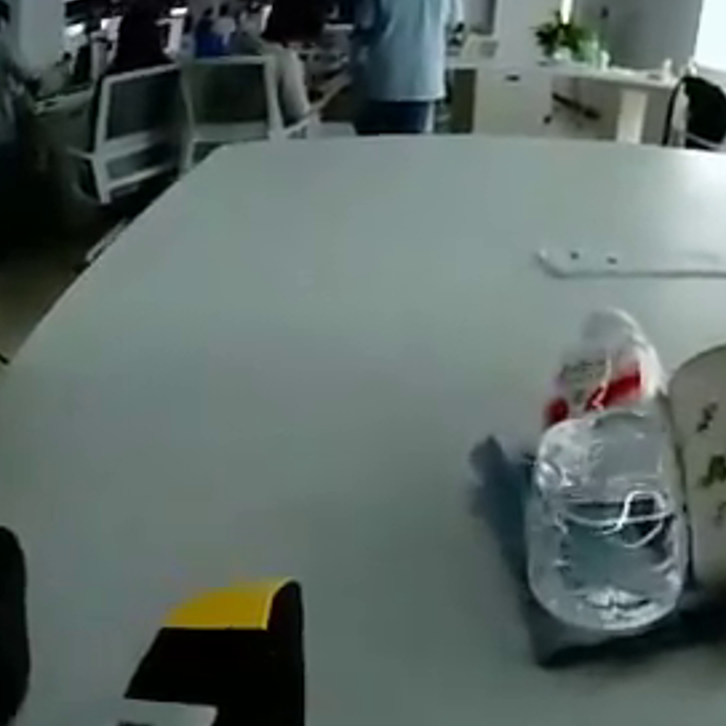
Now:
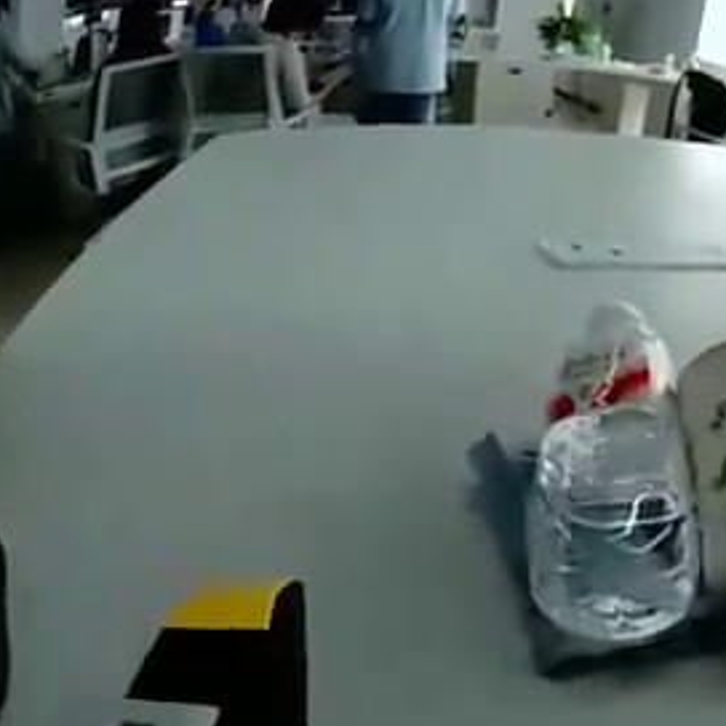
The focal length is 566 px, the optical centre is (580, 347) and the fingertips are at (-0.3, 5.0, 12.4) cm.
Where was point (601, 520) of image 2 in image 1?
[595, 517]
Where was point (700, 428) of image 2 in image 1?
[689, 430]
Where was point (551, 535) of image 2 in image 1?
[548, 531]
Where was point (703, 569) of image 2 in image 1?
[691, 563]
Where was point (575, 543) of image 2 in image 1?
[570, 539]
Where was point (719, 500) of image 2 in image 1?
[705, 497]
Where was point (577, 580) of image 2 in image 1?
[572, 573]
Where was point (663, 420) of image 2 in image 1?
[654, 422]
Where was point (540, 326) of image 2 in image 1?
[537, 333]
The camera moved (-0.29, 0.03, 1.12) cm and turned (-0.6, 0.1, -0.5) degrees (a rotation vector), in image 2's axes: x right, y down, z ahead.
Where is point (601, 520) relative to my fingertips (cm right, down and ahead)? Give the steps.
Match in image 1: (595, 517)
Lens distortion: too large to triangulate
Depth ≈ 18.1 cm
Right of the camera ≈ 0.7 cm
Down from the camera ≈ 5.7 cm
From the fingertips = (right, down, depth) - fingertips = (0.7, 5.7, 18.1) - (-0.3, 5.0, 12.4) = (1.0, 0.7, 5.7) cm
Between the fingers? no
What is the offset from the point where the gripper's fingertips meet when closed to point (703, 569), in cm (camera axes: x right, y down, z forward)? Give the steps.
Match in image 1: (691, 563)
Lens distortion: too large to triangulate
Depth ≈ 17.8 cm
Right of the camera ≈ 4.2 cm
Down from the camera ≈ 7.5 cm
From the fingertips = (right, down, depth) - fingertips = (4.2, 7.5, 17.8) - (-0.3, 5.0, 12.4) = (4.5, 2.5, 5.4) cm
Between the fingers? no
